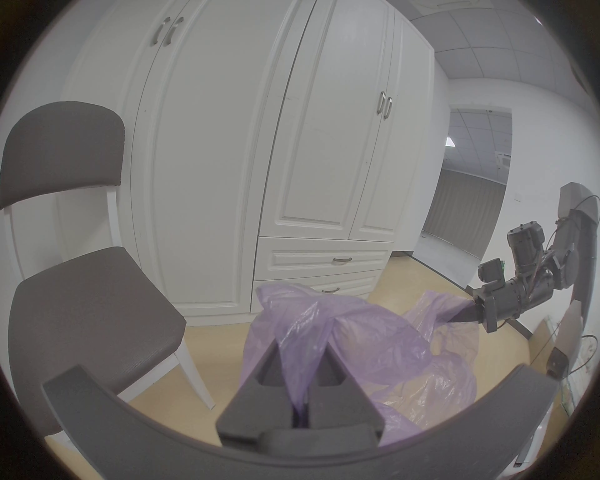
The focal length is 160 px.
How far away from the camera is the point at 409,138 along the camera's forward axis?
2.026 feet

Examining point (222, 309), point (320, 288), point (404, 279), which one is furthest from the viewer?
point (404, 279)

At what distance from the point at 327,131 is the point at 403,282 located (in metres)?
1.539

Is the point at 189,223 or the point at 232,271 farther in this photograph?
the point at 232,271

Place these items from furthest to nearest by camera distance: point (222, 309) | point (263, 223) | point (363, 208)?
point (363, 208) > point (222, 309) > point (263, 223)

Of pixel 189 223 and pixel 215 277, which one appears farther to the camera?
pixel 215 277

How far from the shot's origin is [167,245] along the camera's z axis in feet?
1.361

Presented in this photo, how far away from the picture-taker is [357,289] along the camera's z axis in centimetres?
92.4

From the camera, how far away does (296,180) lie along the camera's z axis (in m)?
0.504

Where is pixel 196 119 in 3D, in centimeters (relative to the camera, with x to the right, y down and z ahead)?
(-26.9, -31.7, 31.5)

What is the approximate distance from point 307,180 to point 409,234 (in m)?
2.090

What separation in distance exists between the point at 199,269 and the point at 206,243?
0.100 metres

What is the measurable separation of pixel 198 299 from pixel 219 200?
15.11 inches

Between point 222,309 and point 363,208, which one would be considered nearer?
point 222,309

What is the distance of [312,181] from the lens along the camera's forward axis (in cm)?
52.8

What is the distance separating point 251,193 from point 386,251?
80.5 cm

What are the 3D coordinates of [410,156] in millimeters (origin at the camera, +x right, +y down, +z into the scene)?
(565, -428, 668)

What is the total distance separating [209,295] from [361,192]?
729mm

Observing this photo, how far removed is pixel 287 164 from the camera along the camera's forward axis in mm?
470

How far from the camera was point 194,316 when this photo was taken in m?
0.559

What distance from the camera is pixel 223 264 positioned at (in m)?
0.522

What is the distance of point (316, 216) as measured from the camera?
594 millimetres

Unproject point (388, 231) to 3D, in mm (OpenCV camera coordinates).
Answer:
(489, -50, 821)
